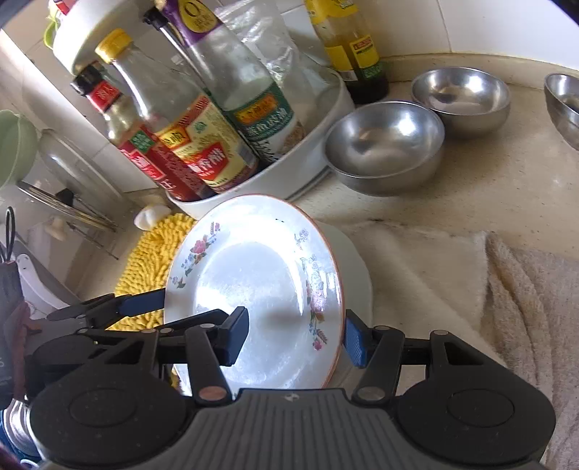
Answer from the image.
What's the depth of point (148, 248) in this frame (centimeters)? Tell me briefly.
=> Estimated at 37.6 centimetres.
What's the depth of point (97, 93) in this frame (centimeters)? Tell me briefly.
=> Estimated at 18.4 centimetres.
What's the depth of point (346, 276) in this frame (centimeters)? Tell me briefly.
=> Estimated at 18.6 centimetres.
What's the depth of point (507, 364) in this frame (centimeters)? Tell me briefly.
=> Estimated at 11.9 centimetres.
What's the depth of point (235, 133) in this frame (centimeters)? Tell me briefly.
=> Estimated at 25.1 centimetres.
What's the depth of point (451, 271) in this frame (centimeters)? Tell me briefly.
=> Estimated at 17.6 centimetres.
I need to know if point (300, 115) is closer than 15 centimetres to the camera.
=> No.
